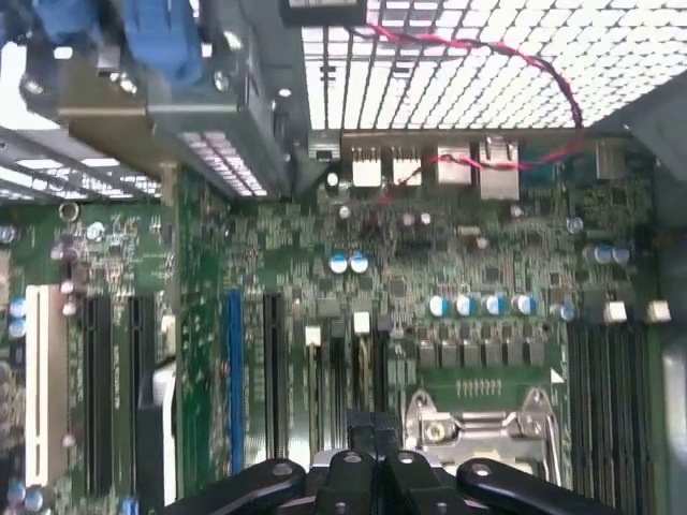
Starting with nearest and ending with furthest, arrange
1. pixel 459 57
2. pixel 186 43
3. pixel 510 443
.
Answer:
pixel 186 43 → pixel 459 57 → pixel 510 443

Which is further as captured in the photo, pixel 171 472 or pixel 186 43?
pixel 171 472

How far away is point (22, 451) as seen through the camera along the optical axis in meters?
0.19

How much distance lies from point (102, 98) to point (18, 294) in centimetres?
15.1

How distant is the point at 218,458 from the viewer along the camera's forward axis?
0.538 ft

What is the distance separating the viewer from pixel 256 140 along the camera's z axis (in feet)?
0.39

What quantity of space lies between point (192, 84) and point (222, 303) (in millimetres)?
104

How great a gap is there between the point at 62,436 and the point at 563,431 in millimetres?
232

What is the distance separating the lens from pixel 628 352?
20.4 cm

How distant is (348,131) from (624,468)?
0.20 metres

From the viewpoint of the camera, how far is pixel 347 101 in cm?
13.9

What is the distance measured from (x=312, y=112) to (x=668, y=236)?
0.580 feet

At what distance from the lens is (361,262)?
0.634 feet

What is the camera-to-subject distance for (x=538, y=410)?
200 millimetres

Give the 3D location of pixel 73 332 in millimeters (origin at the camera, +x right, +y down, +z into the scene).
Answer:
(-124, 32, 195)

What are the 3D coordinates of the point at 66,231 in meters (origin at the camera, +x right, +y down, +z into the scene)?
(-0.130, -0.015, 0.198)

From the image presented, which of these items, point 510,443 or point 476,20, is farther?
point 510,443

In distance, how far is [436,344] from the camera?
201mm

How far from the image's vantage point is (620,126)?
16.7 centimetres

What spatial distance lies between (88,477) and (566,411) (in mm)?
224

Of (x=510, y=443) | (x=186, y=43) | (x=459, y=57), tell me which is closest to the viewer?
(x=186, y=43)

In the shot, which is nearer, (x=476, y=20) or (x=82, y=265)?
(x=476, y=20)

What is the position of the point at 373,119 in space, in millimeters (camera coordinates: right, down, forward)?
(12, -53, 157)
